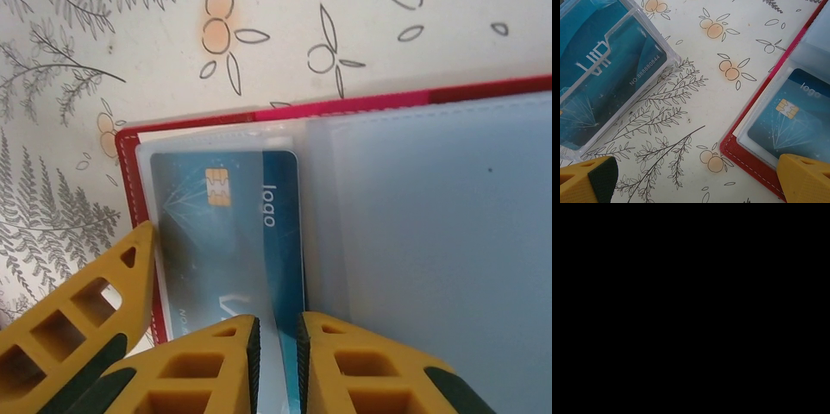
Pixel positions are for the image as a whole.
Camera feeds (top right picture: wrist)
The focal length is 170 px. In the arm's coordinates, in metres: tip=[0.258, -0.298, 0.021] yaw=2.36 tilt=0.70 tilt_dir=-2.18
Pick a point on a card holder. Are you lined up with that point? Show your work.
Card holder: at (758, 163)
Spot straight below the gripper: (700, 160)
Error right in the image ≈ 0.036 m
Error up in the image ≈ -0.001 m
Image right, in the arm's axes = (cos(yaw), sin(yaw)) = (cos(2.36), sin(2.36)) = (-0.710, 0.704)
Image up, in the arm's axes = (-sin(yaw), cos(yaw)) = (-0.704, -0.710)
Move = error right × image right + error up × image up = 0.036 × (-0.710, 0.704) + (-0.001) × (-0.704, -0.710) = (-0.025, 0.026) m
Target = tip + move = (0.258, -0.298) + (-0.025, 0.026) = (0.233, -0.272) m
Length of the move = √((-0.025)² + 0.026²) = 0.036 m
Lined up (within 0.02 m)? 0.036 ≥ 0.02, so no
